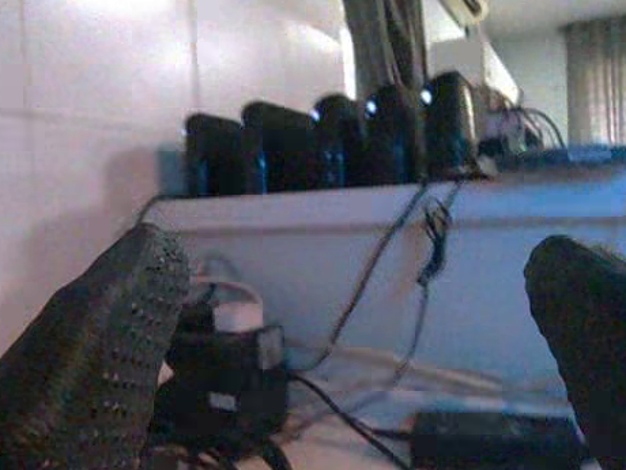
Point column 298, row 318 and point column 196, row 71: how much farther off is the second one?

8.6 inches

